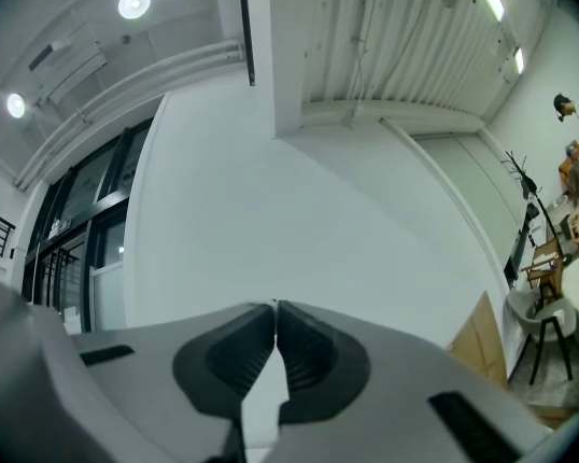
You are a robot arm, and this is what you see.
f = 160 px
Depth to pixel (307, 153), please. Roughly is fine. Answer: about 107 cm
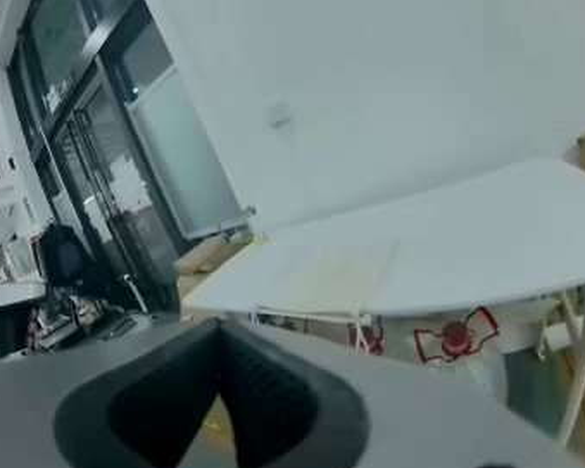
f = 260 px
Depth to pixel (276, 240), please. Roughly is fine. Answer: about 113 cm
